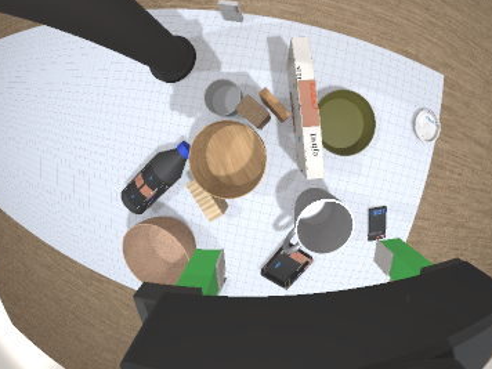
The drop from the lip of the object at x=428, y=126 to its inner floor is 1 cm.
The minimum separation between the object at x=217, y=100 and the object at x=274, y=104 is 3 cm.
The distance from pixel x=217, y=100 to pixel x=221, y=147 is 8 cm.
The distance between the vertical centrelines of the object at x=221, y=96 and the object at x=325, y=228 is 24 cm.
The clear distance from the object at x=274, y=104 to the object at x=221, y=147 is 4 cm.
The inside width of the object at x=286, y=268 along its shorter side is 5 cm.
